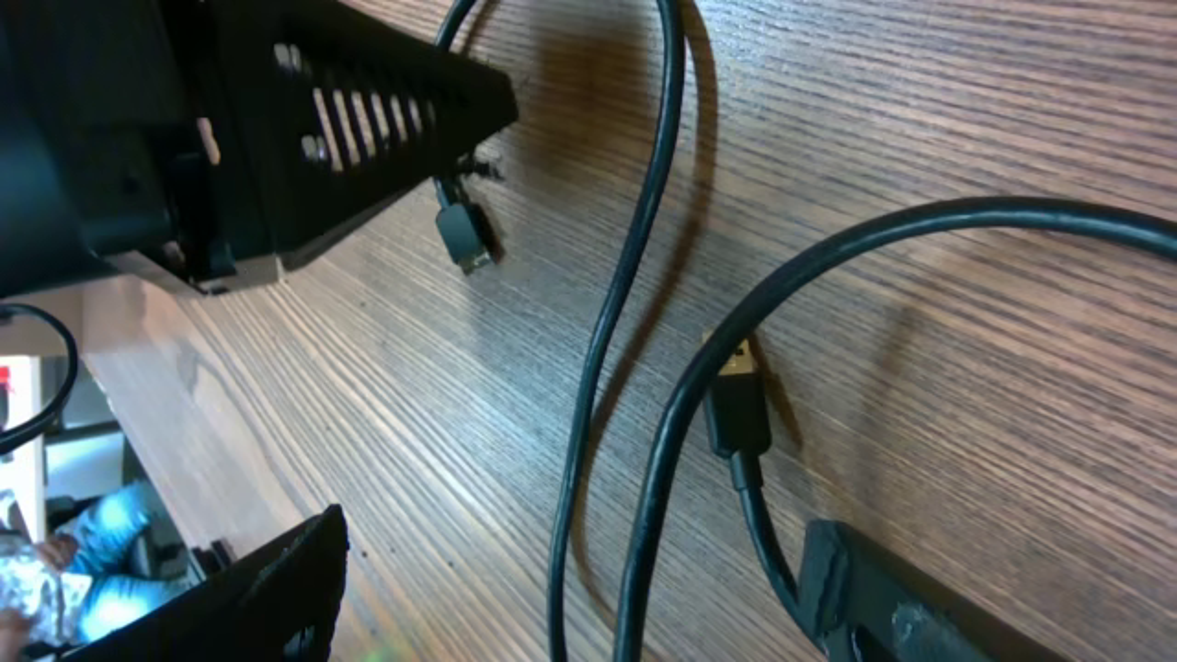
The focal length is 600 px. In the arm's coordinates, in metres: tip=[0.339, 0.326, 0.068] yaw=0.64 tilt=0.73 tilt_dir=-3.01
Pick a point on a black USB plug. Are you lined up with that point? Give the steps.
Black USB plug: pixel (732, 403)
Where the gripper would land if lowered straight down: (749, 451)
Offset right in the picture ≈ -0.005 m
Offset up in the picture ≈ 0.011 m
Picture right, in the arm's axes = (cos(yaw), sin(yaw)) = (cos(0.64), sin(0.64)) = (0.802, 0.597)
Picture up, in the arm's axes = (-sin(yaw), cos(yaw)) = (-0.597, 0.802)
Move = offset right * picture right + offset up * picture up = -0.005 * (0.802, 0.597) + 0.011 * (-0.597, 0.802) = (-0.011, 0.006) m
New position = tip + move = (0.339, 0.326) + (-0.011, 0.006) = (0.328, 0.332) m
Length of the move = sqrt((-0.011)^2 + 0.006^2) = 0.013 m
Lined up (within 0.02 m)? 0.013 < 0.02, so yes
